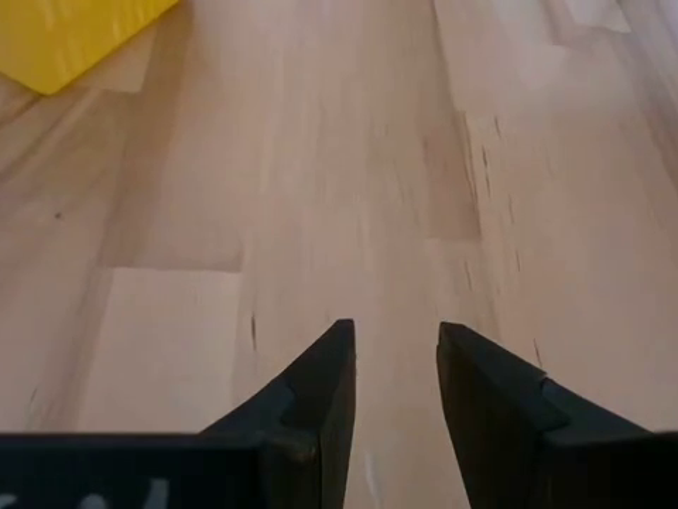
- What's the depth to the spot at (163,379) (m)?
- It's roughly 0.138 meters from the lens.
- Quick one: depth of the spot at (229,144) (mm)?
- Approximately 185 millimeters.
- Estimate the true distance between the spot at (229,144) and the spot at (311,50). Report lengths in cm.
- Looks like 7.2 centimeters.
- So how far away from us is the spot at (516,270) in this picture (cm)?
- It's about 18.0 centimeters away.
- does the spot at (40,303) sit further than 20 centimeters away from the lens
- no
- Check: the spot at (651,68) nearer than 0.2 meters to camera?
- no
